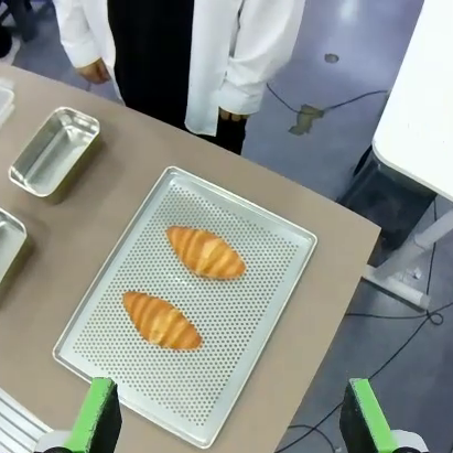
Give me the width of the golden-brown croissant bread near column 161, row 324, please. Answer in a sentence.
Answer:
From the image, the width of the golden-brown croissant bread near column 161, row 324 is estimated at 2.6 inches.
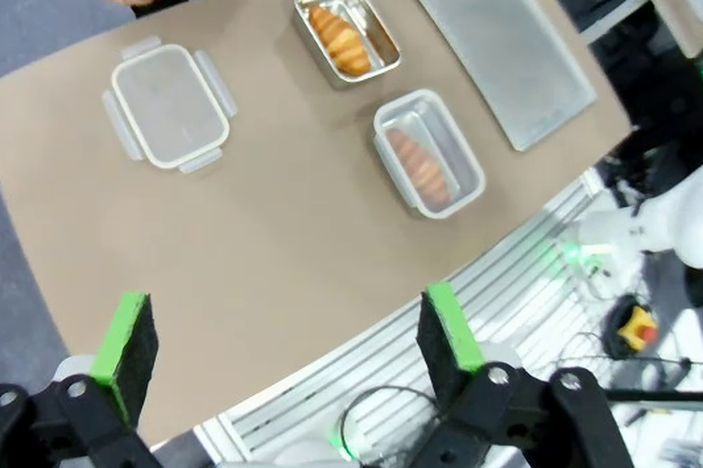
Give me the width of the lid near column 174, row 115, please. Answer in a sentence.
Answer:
From the image, the width of the lid near column 174, row 115 is estimated at 5.3 inches.
